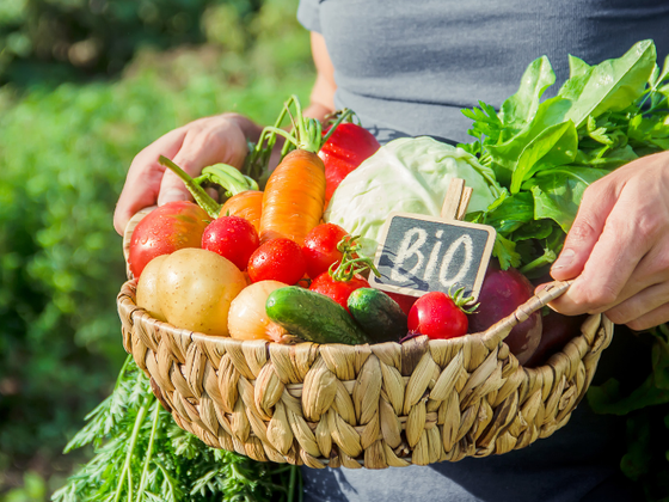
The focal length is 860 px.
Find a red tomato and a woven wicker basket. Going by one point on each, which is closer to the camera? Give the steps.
Red tomato: at (166, 233), depth ≈ 69.3 cm
Woven wicker basket: at (364, 391), depth ≈ 55.1 cm
Compare the depths: 55.1 < 69.3
Closer to the camera: woven wicker basket
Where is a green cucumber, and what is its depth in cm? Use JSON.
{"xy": [313, 317], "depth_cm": 57.0}
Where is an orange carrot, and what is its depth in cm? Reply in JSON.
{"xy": [293, 197], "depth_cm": 70.9}
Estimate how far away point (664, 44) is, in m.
0.75
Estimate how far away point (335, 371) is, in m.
0.55
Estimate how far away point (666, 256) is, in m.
0.56
